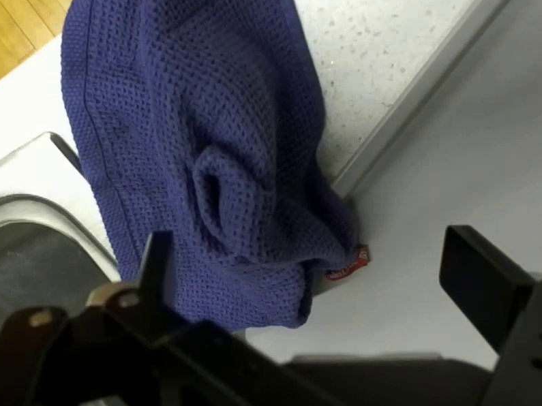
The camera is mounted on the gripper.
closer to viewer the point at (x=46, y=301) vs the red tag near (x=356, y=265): the red tag near (x=356, y=265)
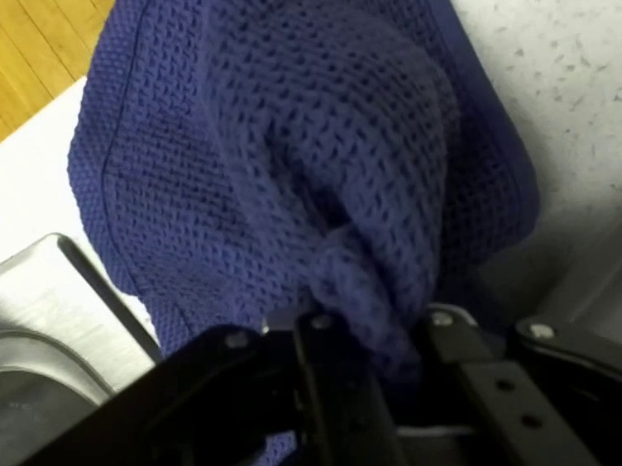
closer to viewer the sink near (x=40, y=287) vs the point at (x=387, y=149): the point at (x=387, y=149)
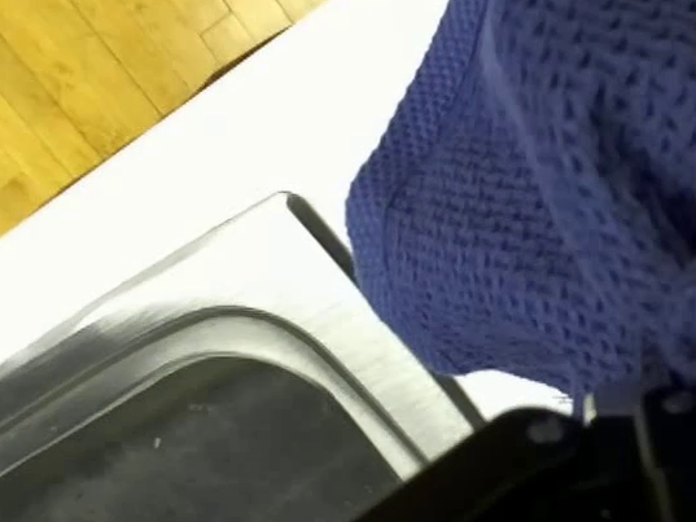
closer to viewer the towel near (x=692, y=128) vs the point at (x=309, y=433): the towel near (x=692, y=128)
